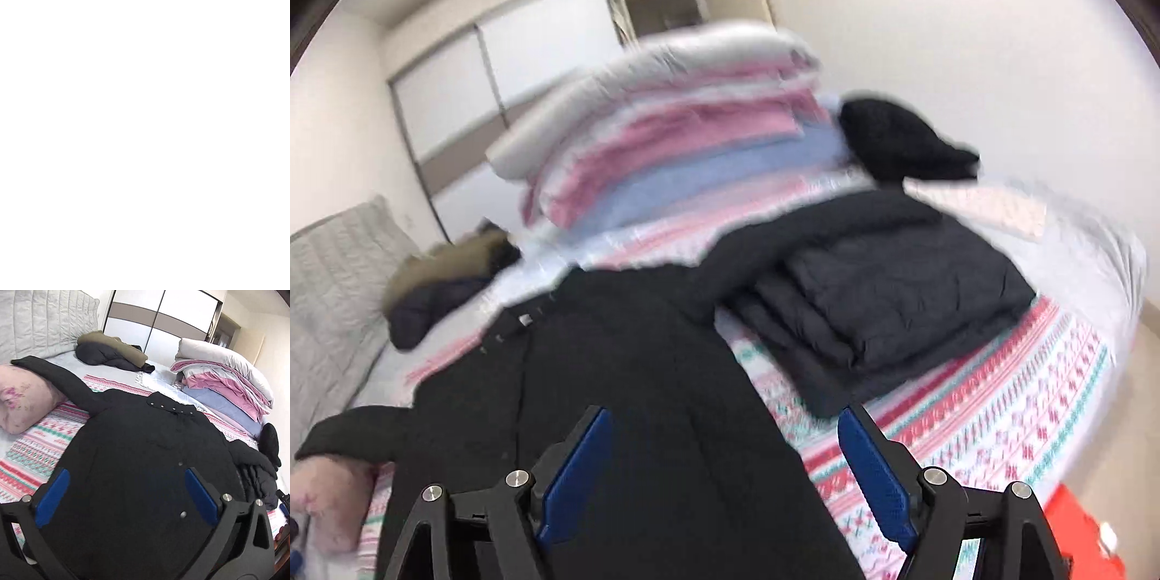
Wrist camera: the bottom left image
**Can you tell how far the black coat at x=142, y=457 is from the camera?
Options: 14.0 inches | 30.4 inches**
14.0 inches

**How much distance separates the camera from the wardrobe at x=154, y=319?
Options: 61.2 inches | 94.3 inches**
61.2 inches

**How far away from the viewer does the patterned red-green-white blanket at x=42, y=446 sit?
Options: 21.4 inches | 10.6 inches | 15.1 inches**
10.6 inches

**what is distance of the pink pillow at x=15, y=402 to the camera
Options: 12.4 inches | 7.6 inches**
7.6 inches

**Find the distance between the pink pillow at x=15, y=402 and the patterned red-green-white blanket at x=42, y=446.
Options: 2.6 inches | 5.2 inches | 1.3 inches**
5.2 inches

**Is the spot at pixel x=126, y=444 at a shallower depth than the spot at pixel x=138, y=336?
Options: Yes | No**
Yes

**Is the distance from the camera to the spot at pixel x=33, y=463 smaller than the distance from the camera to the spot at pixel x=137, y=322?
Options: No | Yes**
Yes

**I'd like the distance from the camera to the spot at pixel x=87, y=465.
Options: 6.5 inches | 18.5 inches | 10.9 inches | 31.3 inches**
10.9 inches

